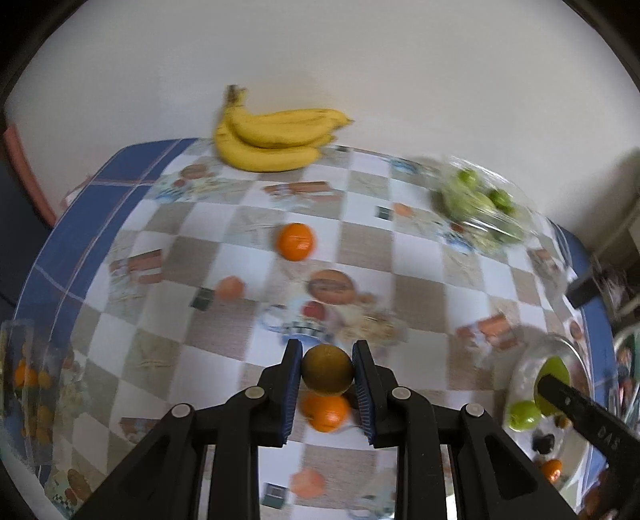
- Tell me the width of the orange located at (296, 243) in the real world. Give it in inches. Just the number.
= 1.5
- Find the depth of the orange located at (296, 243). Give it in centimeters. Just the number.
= 24.0
